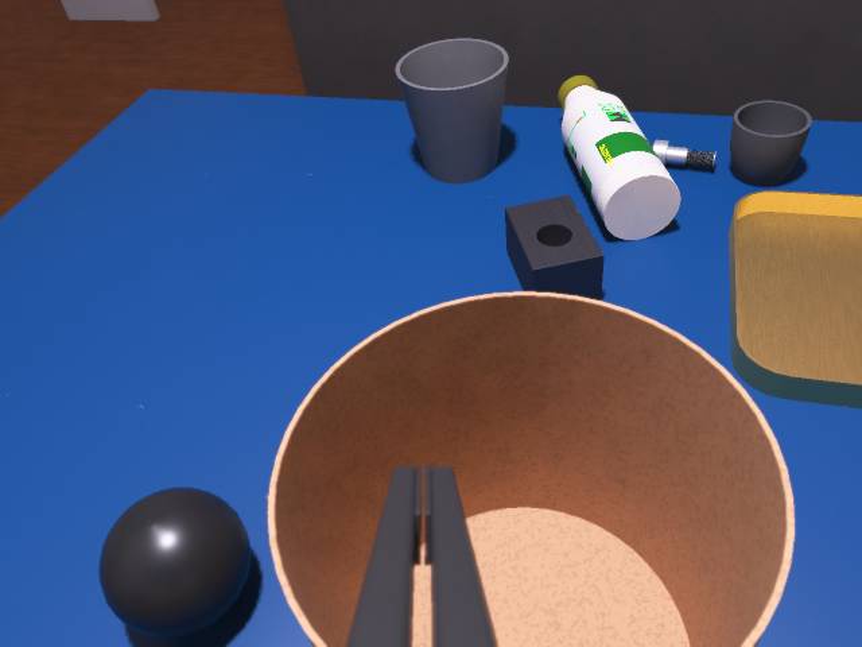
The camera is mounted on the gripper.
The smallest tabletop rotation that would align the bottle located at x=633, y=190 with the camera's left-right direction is 83 degrees.
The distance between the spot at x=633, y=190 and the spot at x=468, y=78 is 6.6 inches.
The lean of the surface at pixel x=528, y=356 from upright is 0 degrees.
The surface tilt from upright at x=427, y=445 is 2 degrees.
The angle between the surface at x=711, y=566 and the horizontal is 88 degrees.
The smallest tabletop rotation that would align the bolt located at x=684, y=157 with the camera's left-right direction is 22 degrees.
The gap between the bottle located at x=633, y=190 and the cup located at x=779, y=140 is 2.1 inches.
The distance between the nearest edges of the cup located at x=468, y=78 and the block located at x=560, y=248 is 3.1 inches.
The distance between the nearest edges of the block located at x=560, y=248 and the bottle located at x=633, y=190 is 0.7 inches.
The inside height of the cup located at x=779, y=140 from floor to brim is 1.4 inches.
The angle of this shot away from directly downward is 46 degrees.
